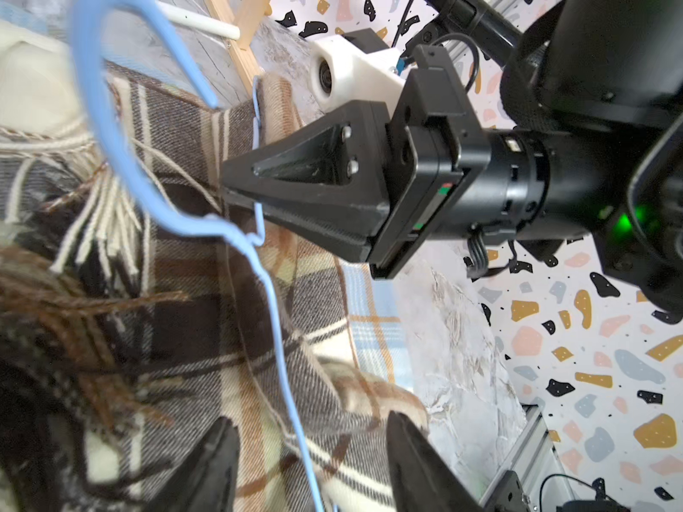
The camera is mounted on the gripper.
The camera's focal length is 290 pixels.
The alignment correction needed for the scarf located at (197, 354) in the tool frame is 7.6 cm left and 4.4 cm down.
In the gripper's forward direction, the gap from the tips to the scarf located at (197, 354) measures 8.0 cm.
